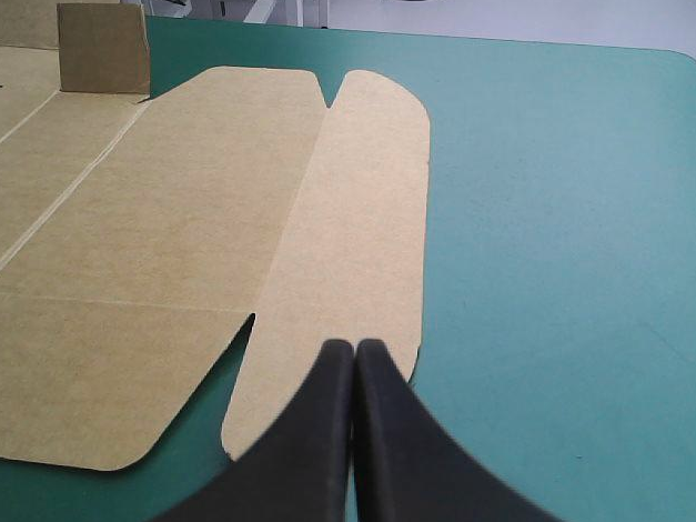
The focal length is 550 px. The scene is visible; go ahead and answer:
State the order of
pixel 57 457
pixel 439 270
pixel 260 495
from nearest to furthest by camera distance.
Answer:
pixel 260 495
pixel 57 457
pixel 439 270

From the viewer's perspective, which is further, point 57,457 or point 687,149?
point 687,149

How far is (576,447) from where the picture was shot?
25.0 cm

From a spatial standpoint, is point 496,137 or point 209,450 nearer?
point 209,450

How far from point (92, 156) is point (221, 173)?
0.338 feet

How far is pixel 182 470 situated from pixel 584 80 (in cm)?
49.6

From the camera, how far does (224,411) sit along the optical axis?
0.846 ft

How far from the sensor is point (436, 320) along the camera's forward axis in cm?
30.1

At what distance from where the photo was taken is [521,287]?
32.2 centimetres

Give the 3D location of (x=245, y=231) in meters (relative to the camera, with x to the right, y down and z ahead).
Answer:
(-0.066, -0.019, 0.351)

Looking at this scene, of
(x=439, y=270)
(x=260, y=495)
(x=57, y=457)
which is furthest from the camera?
(x=439, y=270)

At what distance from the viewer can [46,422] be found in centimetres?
25.0

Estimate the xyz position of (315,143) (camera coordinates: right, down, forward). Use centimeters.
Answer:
(-2.6, -9.3, 43.1)

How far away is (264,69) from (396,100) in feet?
0.457

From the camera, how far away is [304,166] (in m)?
0.408

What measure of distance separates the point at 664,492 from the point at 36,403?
0.278 m

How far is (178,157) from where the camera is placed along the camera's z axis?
1.355 ft

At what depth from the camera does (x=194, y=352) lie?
11.00 inches

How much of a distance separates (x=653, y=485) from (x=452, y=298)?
0.413 feet

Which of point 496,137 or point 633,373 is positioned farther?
point 496,137

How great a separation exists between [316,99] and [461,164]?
15.2cm

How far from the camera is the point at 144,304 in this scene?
0.303 metres

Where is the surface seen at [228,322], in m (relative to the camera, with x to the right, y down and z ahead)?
(-0.064, 0.033, 0.294)
